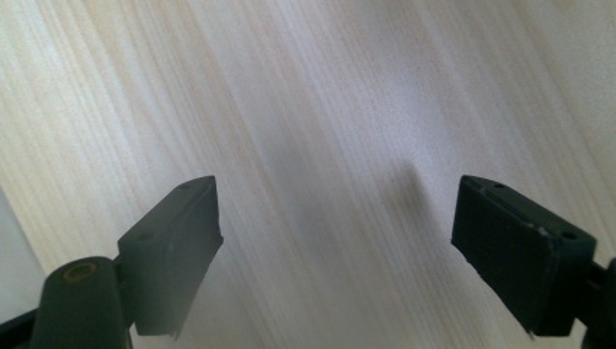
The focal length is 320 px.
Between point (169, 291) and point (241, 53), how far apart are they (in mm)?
95

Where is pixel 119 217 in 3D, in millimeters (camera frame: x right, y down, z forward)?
(-81, 19, 135)

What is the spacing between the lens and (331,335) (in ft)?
0.443

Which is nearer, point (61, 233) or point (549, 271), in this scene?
point (549, 271)

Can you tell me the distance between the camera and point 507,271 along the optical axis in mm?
74

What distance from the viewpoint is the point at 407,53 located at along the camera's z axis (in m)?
0.124

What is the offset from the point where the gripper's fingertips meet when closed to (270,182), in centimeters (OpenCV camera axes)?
(-2.4, -0.3, 1.9)

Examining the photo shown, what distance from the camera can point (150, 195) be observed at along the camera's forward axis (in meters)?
0.134

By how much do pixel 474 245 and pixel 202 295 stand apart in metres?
0.109

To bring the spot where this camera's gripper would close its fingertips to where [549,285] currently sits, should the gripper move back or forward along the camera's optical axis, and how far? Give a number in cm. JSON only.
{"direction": "back", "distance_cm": 4.9}

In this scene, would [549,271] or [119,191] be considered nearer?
[549,271]

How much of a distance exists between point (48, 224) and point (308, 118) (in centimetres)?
12.2

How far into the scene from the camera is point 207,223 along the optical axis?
0.088m

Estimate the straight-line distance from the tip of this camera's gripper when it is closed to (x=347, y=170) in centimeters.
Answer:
2.0

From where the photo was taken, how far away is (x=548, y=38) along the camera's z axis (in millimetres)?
121

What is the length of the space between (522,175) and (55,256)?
200 mm

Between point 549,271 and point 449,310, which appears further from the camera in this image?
point 449,310

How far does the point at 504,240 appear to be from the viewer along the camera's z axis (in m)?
0.074

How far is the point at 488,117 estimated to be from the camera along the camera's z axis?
0.125 m

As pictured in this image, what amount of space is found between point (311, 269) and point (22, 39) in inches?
6.07

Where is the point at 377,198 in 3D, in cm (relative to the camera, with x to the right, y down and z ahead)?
(2.9, 1.0, 13.0)

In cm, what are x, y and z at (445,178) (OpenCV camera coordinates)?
(5.6, 0.2, 12.8)

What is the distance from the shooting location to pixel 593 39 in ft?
0.394

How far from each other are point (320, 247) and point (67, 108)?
122 millimetres

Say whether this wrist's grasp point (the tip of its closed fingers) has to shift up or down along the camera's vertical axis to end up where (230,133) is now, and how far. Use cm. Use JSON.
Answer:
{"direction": "up", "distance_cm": 2.3}
